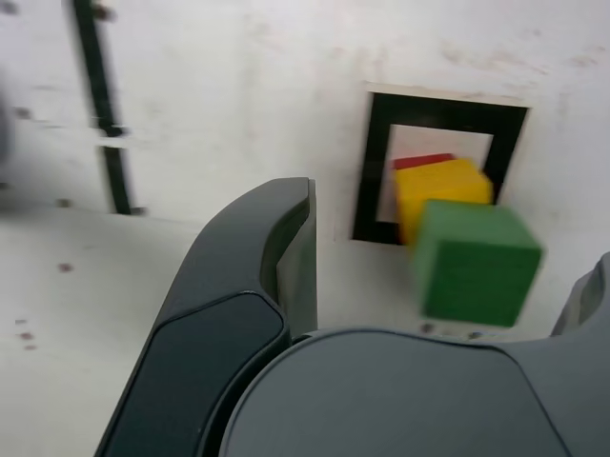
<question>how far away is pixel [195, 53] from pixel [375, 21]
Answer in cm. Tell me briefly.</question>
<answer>Straight line: 11cm.</answer>
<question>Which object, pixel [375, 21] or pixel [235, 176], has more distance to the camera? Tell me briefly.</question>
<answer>Farther: pixel [235, 176]</answer>
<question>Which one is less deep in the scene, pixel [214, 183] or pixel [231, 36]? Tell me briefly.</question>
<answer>Pixel [231, 36] is closer.</answer>
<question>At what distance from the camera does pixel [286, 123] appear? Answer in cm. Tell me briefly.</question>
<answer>It's roughly 23cm from the lens.</answer>
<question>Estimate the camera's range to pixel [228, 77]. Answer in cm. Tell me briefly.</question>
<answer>Roughly 22cm.</answer>
